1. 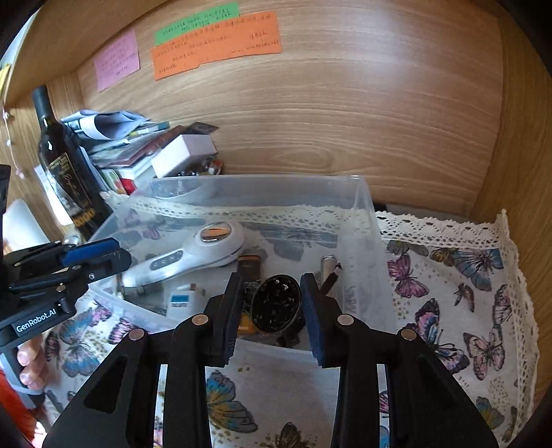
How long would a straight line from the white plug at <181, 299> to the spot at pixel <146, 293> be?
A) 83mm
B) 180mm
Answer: A
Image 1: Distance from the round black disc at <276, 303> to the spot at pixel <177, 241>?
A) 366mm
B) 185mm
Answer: B
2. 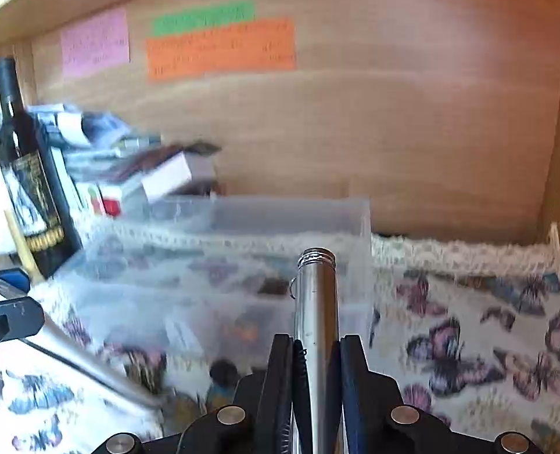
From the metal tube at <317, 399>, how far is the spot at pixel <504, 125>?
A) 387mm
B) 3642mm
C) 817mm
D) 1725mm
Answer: A
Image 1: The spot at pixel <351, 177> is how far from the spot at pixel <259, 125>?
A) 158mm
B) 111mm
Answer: A
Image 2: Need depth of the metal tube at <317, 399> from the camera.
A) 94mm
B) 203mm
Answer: A
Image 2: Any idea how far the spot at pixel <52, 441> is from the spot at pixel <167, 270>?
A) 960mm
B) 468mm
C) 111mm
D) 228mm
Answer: D
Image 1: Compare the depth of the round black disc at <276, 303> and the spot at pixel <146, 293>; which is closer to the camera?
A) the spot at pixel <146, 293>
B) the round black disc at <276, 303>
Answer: B
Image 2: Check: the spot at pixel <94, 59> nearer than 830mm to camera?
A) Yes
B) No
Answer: A
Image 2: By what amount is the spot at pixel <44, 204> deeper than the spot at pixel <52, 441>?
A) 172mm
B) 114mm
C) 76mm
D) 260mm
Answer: A
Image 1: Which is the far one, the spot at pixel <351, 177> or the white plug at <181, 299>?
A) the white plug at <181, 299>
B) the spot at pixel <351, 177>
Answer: B
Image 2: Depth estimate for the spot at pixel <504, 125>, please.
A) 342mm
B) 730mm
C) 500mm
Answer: A
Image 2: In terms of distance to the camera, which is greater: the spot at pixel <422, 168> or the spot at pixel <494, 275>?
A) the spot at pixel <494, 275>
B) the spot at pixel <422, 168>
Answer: B
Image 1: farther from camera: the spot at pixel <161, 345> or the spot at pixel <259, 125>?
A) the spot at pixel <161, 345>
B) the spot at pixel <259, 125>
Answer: B
